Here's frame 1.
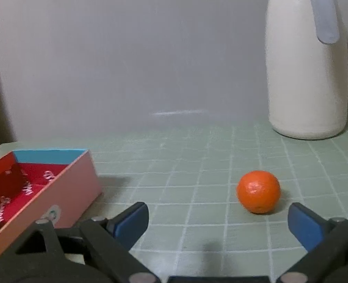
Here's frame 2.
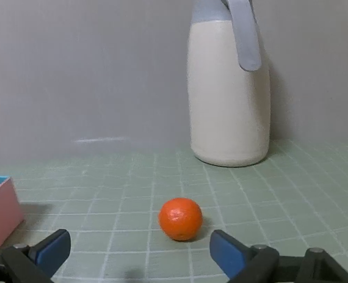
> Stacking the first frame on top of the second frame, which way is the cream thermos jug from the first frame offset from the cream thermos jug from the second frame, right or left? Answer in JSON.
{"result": "right"}
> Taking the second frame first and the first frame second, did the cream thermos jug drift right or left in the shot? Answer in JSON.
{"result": "right"}
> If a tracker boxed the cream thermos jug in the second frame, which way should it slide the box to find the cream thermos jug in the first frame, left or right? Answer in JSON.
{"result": "right"}
